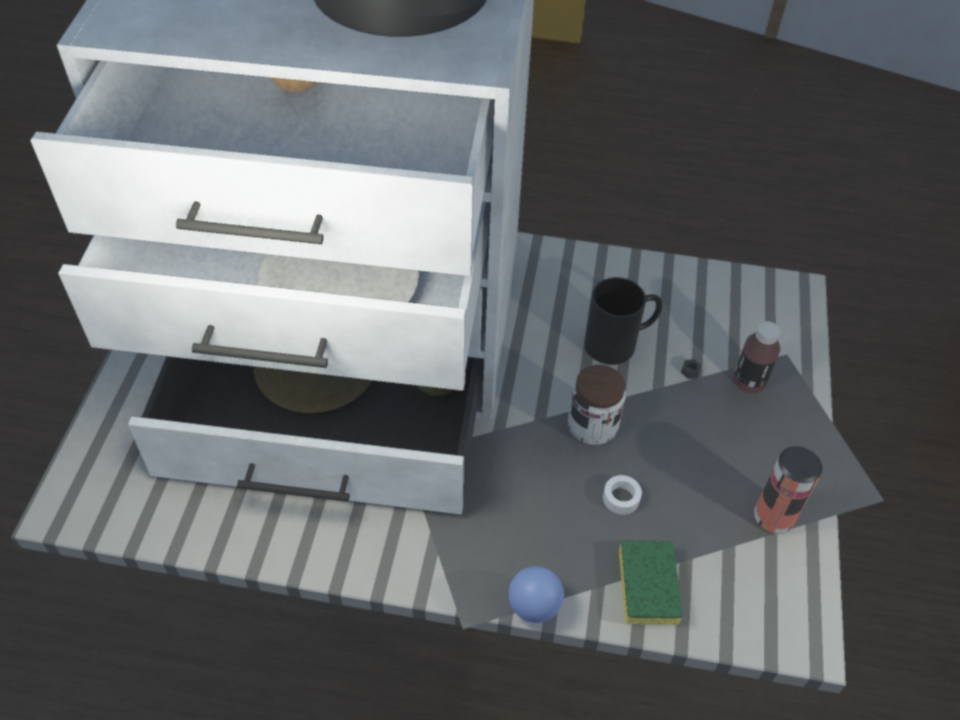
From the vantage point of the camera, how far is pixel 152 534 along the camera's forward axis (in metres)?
1.292

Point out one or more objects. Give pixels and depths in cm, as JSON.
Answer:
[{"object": "jar", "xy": [596, 404], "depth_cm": 131.7}, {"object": "sponge", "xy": [650, 582], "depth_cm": 123.7}]

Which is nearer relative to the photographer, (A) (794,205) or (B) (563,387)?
(B) (563,387)

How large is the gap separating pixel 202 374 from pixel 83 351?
1385 millimetres

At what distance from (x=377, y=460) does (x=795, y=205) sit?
221.7 cm

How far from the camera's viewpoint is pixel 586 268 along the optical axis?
1.600 meters

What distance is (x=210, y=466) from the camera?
1289 mm

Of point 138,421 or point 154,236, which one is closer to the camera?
point 154,236

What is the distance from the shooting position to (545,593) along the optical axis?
1.184 meters

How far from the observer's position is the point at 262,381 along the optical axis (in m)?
1.405

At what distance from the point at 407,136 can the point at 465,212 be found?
0.777 ft

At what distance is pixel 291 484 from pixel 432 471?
0.199 m

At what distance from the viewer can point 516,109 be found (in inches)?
45.08

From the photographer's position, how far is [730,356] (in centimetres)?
149.5

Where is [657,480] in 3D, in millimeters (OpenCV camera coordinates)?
(240, 163, 1358)

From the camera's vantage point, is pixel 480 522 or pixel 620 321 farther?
pixel 620 321

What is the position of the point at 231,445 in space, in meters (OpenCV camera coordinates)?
(-0.307, 0.106, 1.242)

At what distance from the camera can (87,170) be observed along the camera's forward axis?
3.146 ft
